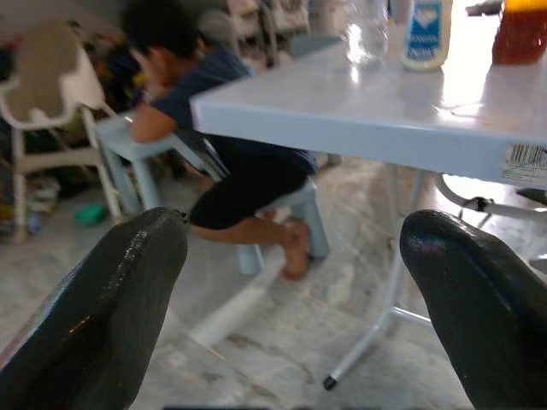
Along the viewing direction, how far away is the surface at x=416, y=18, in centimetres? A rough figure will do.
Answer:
44 centimetres
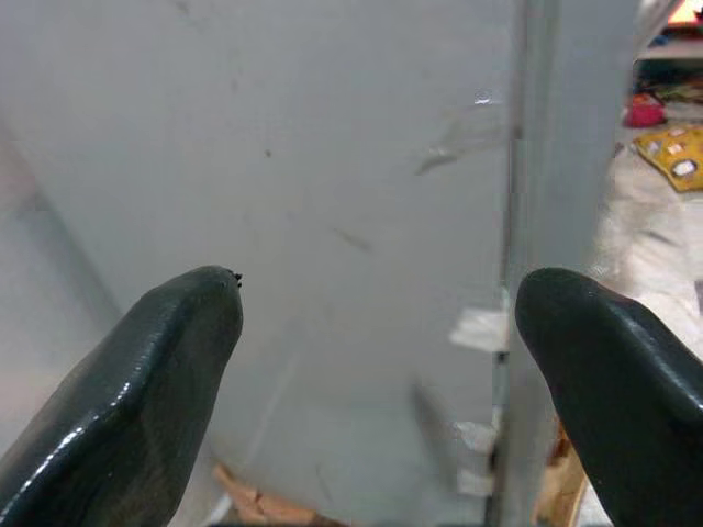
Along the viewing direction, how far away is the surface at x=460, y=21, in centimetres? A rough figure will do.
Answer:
19 centimetres
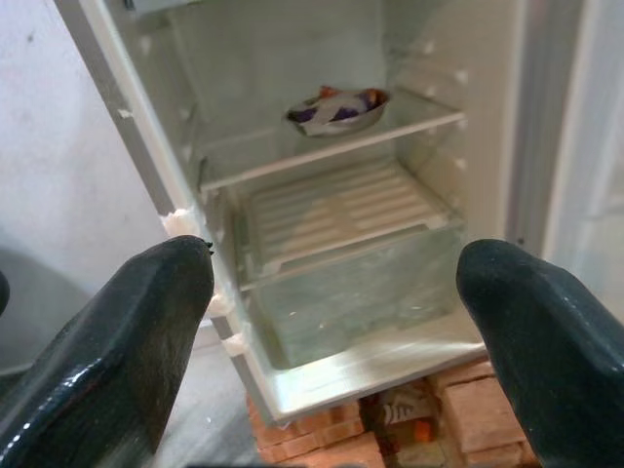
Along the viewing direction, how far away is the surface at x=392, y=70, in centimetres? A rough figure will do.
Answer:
74 centimetres
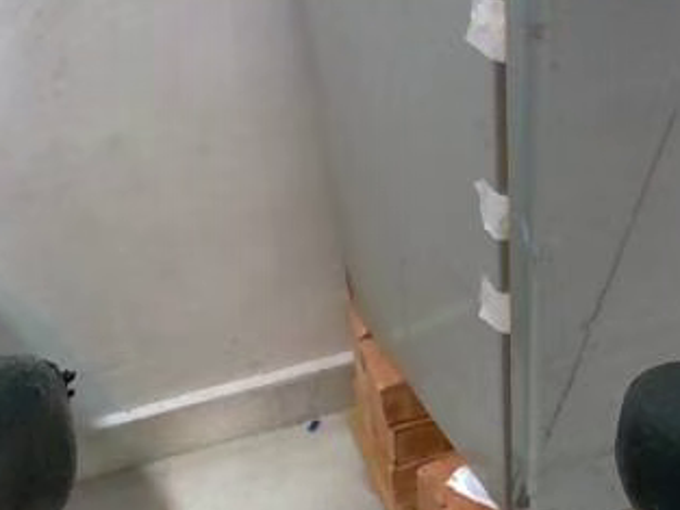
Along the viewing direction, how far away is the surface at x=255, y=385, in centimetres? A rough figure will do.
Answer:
118 centimetres
